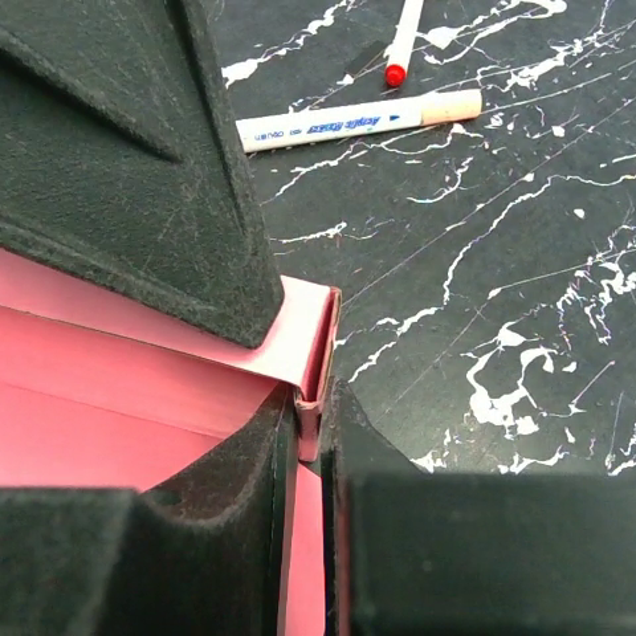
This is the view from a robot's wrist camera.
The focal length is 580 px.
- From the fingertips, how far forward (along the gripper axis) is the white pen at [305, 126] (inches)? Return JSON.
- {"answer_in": 5}
